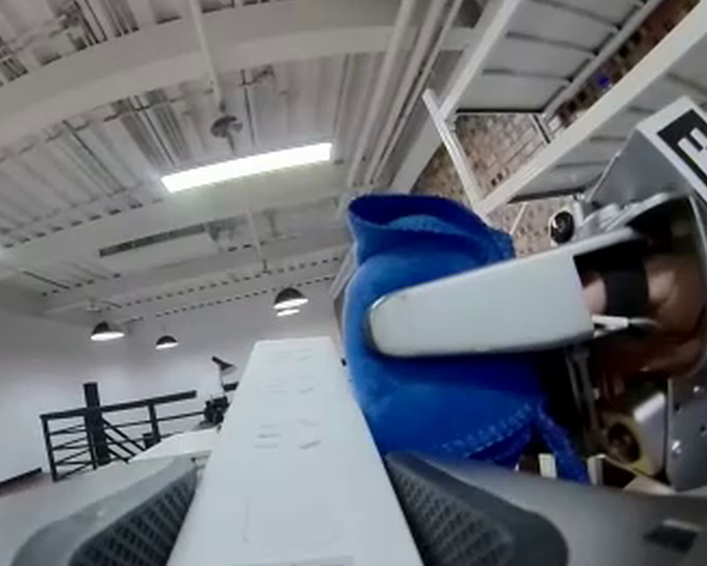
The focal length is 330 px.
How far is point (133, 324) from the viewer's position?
4.14m

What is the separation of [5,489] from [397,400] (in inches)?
190.66

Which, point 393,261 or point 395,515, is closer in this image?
point 395,515

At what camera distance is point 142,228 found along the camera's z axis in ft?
9.02

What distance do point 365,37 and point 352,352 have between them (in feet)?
6.49

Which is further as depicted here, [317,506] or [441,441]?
[441,441]

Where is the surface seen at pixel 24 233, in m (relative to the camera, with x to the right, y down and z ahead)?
(-3.342, -0.576, 2.319)

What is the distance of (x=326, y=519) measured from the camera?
2.96 inches

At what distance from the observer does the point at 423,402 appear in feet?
0.35

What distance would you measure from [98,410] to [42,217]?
6.780ft

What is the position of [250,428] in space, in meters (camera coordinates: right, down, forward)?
(-0.036, 0.054, 0.109)

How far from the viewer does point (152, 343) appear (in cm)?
415.5

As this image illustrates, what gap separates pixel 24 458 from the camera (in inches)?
93.88

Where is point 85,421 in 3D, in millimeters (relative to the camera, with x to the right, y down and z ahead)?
(-2751, 1488, 2531)

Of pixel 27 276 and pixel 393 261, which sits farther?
pixel 27 276

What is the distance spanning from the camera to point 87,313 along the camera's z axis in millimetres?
3967

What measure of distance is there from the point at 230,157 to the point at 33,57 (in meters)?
1.35

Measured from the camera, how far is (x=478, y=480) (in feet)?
0.25

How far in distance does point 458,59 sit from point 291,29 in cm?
121.0

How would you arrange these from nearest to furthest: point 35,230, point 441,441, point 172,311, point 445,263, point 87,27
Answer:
1. point 441,441
2. point 445,263
3. point 87,27
4. point 35,230
5. point 172,311

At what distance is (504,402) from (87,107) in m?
2.16

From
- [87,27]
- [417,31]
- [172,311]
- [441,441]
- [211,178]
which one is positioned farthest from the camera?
[172,311]

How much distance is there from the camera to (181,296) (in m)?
4.33
